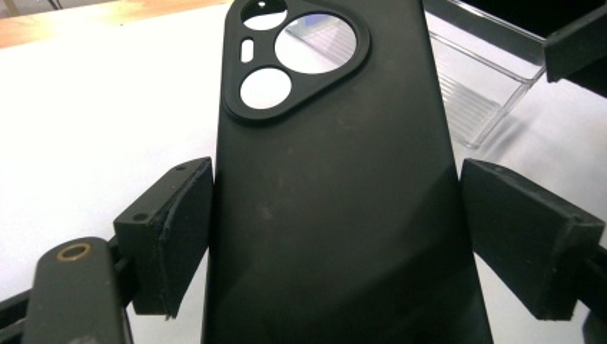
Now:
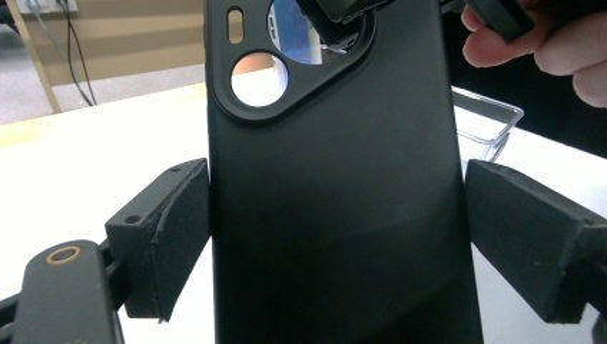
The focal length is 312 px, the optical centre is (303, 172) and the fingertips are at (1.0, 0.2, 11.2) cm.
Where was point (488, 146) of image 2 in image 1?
[524, 86]
